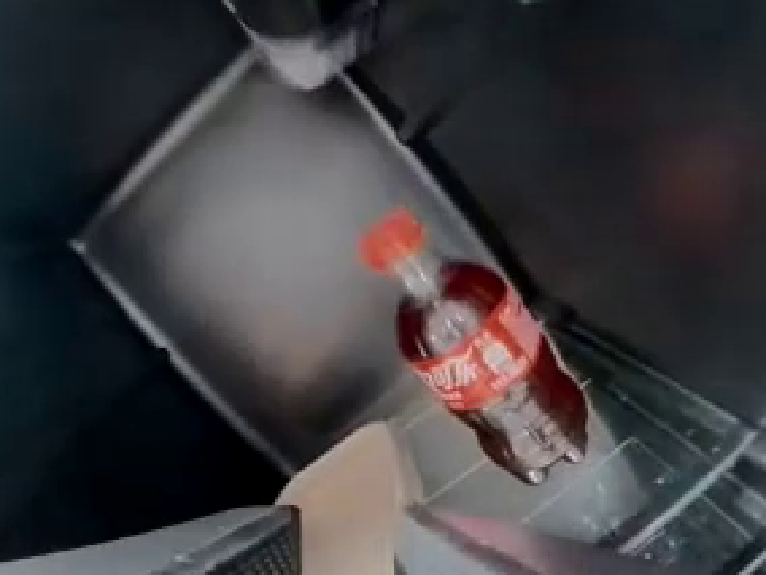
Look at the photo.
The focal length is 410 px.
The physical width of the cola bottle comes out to 6.1 cm.
